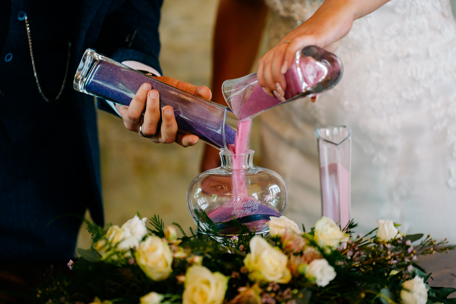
**Measured side to side, is the round glass vase near (x=236, y=196) larger than 2.7 inches? Write 1 for yes and 0 for no.**
1

**Measured side to side, is the lapel chain near (x=35, y=69) larger than 6 inches? Write 1 for yes and 0 for no.**
0

**Along whichever side is longest, how long is the cylindrical glass vase near (x=181, y=101)?**
approximately 10.2 inches

**What's farther from the viewpoint: the heart-shaped glass vessel near (x=298, y=80) or the cylindrical glass vase near (x=181, y=101)?**
the cylindrical glass vase

**Give me the range from the camera to the round glass vase near (x=236, y=196).**
approximately 22.1 inches

**How far is the round glass vase near (x=236, y=196) located from the tall narrow glass vase near (x=335, y=172)?**
approximately 6.3 inches

